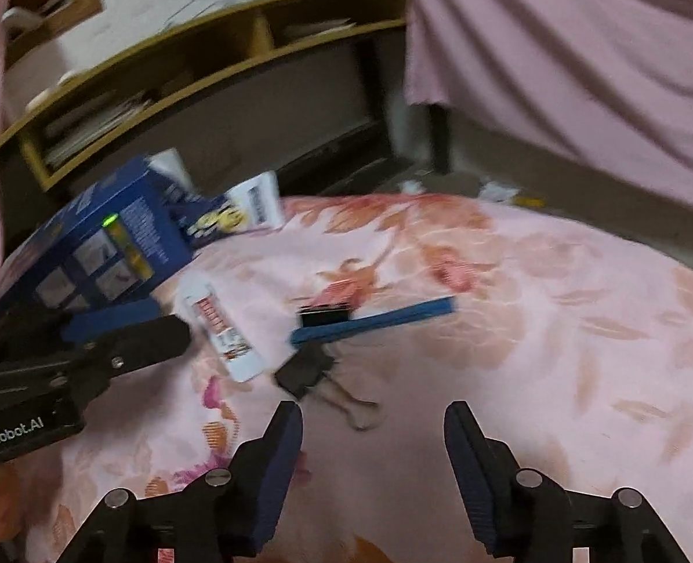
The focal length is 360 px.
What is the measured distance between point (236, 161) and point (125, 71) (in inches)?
19.51

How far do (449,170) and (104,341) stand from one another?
1255 millimetres

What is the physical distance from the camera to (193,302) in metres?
0.186

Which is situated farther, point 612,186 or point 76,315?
point 612,186

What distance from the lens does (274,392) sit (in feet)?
0.471

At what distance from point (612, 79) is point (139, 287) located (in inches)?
34.96

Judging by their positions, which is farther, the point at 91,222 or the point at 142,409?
the point at 91,222

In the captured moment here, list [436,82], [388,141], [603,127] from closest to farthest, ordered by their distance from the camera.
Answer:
[603,127], [436,82], [388,141]

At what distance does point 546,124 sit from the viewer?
2.325 feet

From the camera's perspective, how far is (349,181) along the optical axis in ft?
4.284

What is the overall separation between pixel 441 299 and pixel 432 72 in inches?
38.03

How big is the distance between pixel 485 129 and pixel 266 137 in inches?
27.67

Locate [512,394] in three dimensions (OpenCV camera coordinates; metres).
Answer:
(0.068, 0.045, 0.130)

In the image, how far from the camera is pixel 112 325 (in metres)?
0.154

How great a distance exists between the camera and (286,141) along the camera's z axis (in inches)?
45.29

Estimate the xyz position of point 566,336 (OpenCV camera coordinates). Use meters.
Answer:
(0.099, 0.023, 0.138)

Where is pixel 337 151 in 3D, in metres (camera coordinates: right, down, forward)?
(-0.038, -0.476, 1.240)

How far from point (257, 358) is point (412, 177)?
118.1 cm

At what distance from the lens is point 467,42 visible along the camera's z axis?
0.720 m

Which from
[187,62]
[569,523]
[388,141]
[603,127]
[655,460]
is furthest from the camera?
[388,141]

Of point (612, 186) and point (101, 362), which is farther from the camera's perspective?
point (612, 186)

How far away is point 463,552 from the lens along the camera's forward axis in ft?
0.277

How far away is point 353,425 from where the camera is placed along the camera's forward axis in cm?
12.9
